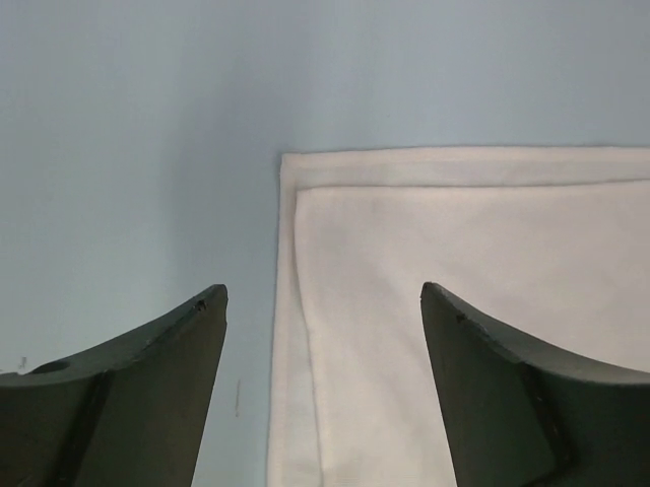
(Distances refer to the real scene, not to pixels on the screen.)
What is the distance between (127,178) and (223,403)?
0.543 ft

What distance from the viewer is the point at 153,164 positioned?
0.26 meters

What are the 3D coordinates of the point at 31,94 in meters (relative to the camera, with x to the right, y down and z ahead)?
(-0.194, -0.099, 0.257)

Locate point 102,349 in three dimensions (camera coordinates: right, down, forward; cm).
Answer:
(-5.1, 2.3, 8.8)

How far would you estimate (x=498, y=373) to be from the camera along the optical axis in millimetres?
84

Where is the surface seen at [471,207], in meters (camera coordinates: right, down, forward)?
(0.103, -0.028, 0.286)

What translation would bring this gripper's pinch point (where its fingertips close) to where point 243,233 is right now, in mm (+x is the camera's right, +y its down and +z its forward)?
(-56, -26, 121)

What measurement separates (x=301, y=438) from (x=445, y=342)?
0.637 feet

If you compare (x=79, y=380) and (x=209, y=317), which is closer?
(x=79, y=380)

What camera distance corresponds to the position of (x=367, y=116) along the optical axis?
27.8cm

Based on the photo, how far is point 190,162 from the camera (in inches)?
10.49

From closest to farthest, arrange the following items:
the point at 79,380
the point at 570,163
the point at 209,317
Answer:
the point at 79,380 < the point at 209,317 < the point at 570,163

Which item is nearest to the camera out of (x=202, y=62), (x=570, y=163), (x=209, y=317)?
(x=209, y=317)

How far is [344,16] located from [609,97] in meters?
0.21

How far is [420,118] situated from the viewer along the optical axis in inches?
11.11

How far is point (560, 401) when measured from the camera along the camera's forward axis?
0.06 meters

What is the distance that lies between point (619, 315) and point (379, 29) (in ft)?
0.91

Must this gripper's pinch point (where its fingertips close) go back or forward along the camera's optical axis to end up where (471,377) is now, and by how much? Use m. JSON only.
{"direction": "back", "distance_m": 0.050}

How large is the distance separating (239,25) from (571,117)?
250mm

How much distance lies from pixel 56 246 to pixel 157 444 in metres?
0.23

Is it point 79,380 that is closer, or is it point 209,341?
point 79,380

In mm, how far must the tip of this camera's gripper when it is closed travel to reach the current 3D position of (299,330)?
133

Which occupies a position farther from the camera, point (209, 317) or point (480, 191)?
point (480, 191)

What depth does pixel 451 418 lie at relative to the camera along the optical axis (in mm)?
117

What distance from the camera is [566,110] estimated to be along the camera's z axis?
0.29m

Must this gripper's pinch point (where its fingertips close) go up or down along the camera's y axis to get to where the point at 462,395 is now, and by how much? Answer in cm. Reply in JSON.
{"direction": "down", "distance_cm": 2.3}

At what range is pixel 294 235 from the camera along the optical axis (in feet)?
0.90
